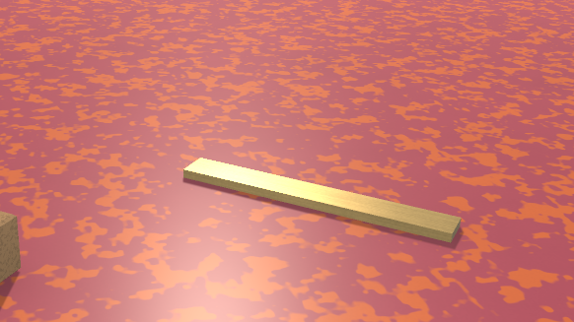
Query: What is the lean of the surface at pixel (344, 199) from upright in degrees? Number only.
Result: 90
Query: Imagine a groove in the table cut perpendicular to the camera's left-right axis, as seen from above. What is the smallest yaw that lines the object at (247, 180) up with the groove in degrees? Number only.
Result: 68
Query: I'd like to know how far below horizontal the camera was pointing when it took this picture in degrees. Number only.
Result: 23
